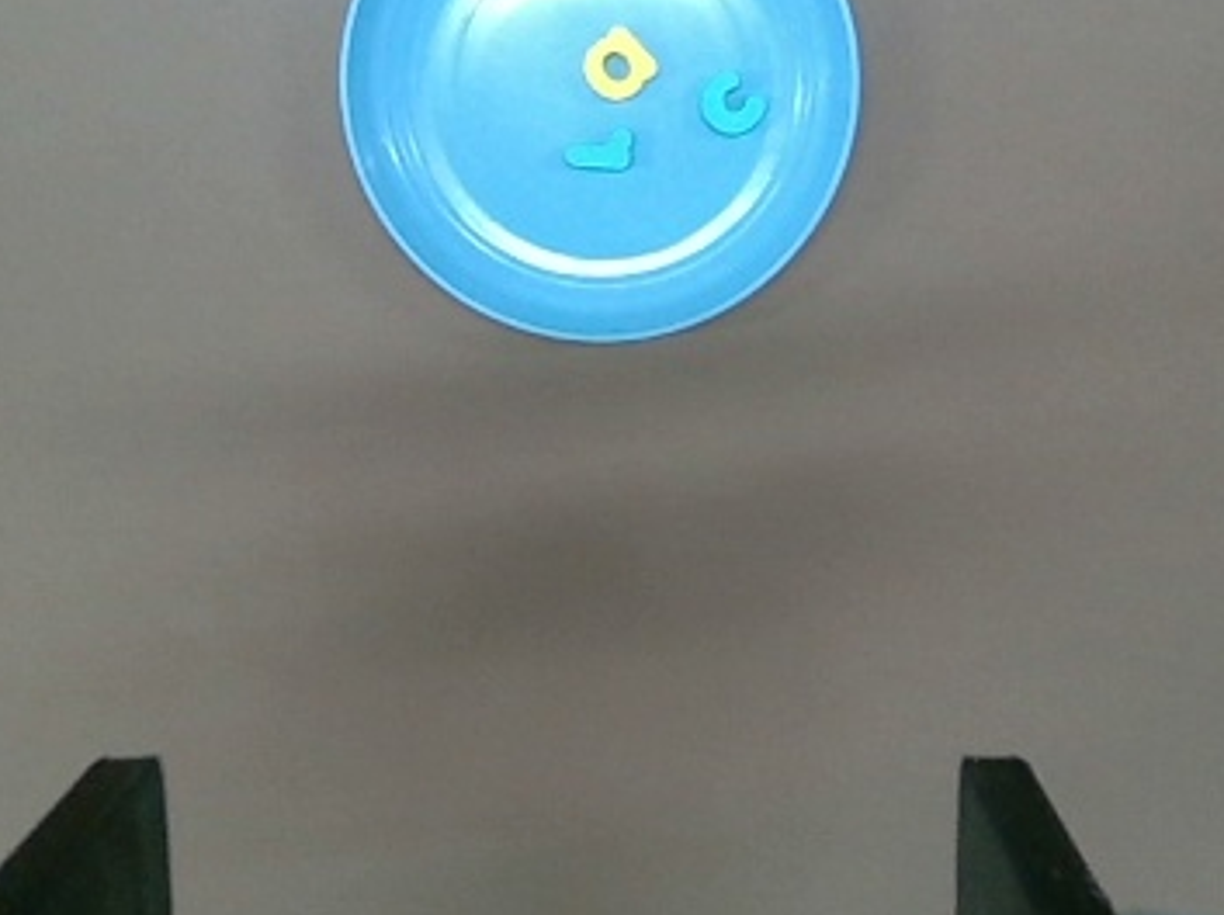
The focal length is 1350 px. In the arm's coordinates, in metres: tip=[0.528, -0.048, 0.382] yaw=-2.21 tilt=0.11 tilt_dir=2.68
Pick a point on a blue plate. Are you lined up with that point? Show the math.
Blue plate: at (598, 53)
Spot straight below the gripper: (607, 248)
Offset right in the image ≈ -0.002 m
Offset up in the image ≈ 0.077 m
Image right, in the arm's axes = (cos(yaw), sin(yaw)) = (cos(-2.21), sin(-2.21)) = (-0.597, -0.803)
Image up, in the arm's axes = (-sin(yaw), cos(yaw)) = (0.803, -0.597)
Move = offset right * image right + offset up * image up = -0.002 * (-0.597, -0.803) + 0.077 * (0.803, -0.597) = (0.063, -0.044) m
Goal = tip + move = (0.528, -0.048) + (0.063, -0.044) = (0.591, -0.092) m
Distance to move = sqrt(0.063^2 + (-0.044)^2) = 0.077 m
Lined up (within 0.02 m)? 0.077 >= 0.02, so no
